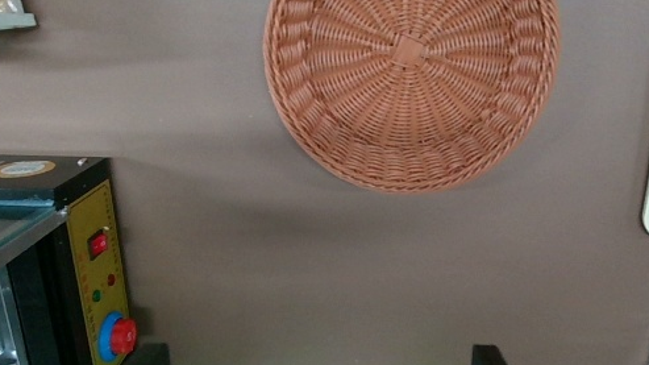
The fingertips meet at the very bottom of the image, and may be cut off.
As the gripper's camera sees it, which way, up or down, to aim at the basket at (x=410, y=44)?
Answer: Up.
I'm aiming for the basket: left or right from here?
Answer: Right.
Please report the distance between the lens and the basket.
Answer: Roughly 545 mm.
